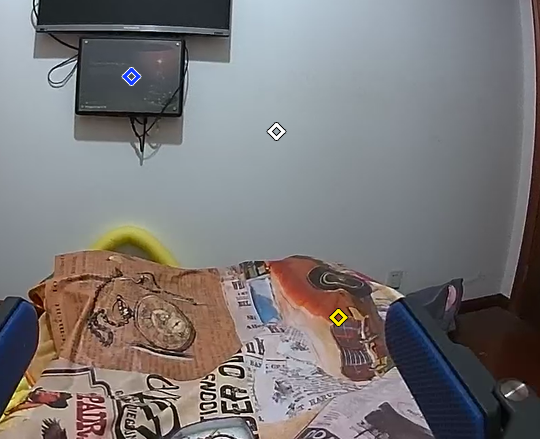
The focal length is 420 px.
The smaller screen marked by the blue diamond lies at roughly fifty-three inches from the camera.
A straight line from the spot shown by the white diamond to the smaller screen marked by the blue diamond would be twenty-four inches long.
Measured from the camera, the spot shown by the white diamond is sixty-four inches away.
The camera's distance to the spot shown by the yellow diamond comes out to thirty-three inches.
